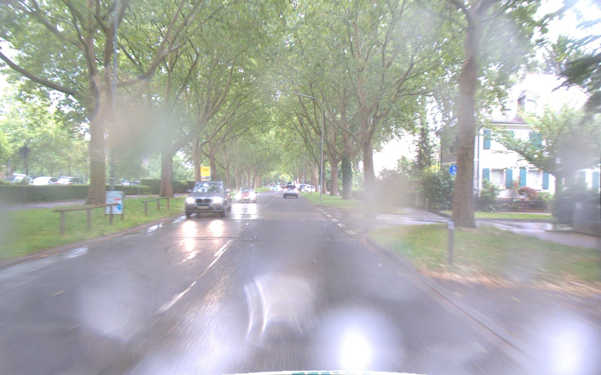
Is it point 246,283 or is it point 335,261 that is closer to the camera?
point 246,283

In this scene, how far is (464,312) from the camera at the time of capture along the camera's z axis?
623 centimetres

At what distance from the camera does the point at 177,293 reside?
22.9 feet

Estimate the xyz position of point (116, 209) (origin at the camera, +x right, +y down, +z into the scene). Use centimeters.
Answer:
(-725, 93, 1943)

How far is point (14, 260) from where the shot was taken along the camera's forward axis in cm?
980

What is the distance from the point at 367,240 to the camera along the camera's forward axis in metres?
14.2

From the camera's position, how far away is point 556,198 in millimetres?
21278

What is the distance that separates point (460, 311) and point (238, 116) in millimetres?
54713

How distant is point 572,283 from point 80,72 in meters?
36.7

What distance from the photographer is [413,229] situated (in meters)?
16.4

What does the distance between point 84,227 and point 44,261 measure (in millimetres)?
6338

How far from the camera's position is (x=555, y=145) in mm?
34828

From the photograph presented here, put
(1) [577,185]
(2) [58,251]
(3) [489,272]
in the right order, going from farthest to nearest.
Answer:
(1) [577,185]
(2) [58,251]
(3) [489,272]

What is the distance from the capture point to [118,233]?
15.8 m

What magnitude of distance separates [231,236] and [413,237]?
523cm

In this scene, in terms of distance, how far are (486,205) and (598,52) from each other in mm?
27745

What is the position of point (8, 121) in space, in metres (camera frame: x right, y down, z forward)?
(-35.90, -7.27, 61.21)

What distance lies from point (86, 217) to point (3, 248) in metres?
7.88

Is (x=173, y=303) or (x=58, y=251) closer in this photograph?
(x=173, y=303)

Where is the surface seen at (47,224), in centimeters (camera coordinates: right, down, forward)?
(-800, 119, 1567)

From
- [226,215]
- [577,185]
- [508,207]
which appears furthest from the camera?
[508,207]

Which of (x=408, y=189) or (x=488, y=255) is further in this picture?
(x=408, y=189)

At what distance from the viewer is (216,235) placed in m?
14.9
